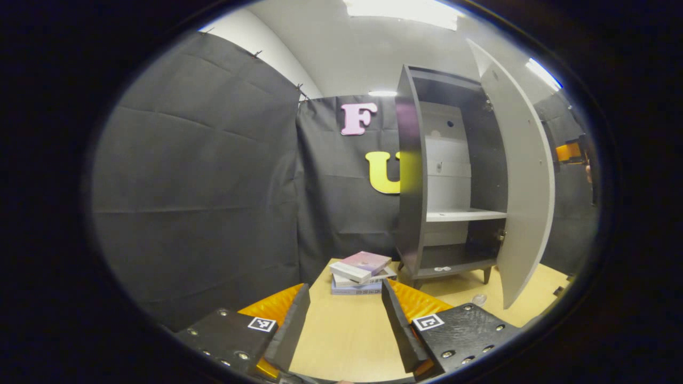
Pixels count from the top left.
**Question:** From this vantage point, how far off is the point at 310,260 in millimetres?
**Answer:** It's 1104mm away.

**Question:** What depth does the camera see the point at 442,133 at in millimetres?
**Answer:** Estimated at 706mm.

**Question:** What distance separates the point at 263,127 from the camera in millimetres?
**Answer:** Somewhere near 855mm.

